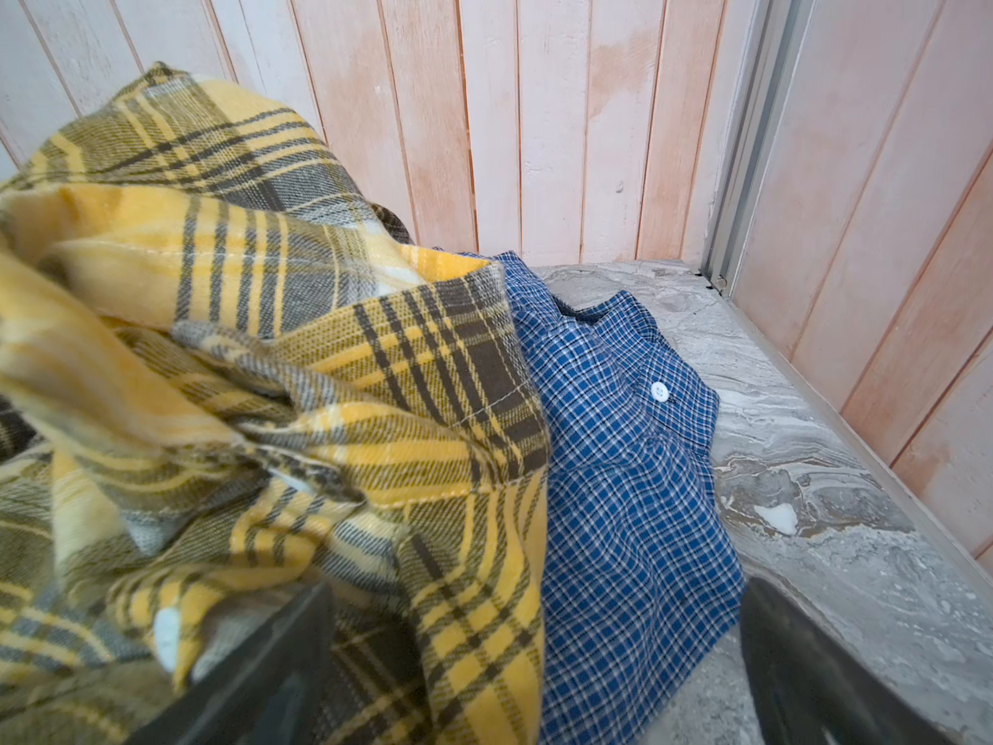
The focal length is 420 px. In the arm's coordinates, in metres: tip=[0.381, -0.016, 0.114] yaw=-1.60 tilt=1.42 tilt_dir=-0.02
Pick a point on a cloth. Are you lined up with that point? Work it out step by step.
Cloth: at (644, 570)
Spot straight below the gripper: (538, 726)
Offset right in the picture ≈ 0.047 m
Offset up in the picture ≈ 0.050 m
Picture right, in the arm's axes = (cos(yaw), sin(yaw)) = (cos(-1.60), sin(-1.60)) = (-0.029, -1.000)
Picture up, in the arm's axes = (-sin(yaw), cos(yaw)) = (1.000, -0.029)
Move = offset right × picture right + offset up × picture up = 0.047 × (-0.029, -1.000) + 0.050 × (1.000, -0.029) = (0.049, -0.048) m
Goal = tip + move = (0.381, -0.016) + (0.049, -0.048) = (0.430, -0.064) m
Length of the move = √(0.049² + (-0.048)²) = 0.069 m
Lined up (within 0.02 m)? 0.069 ≥ 0.02, so no
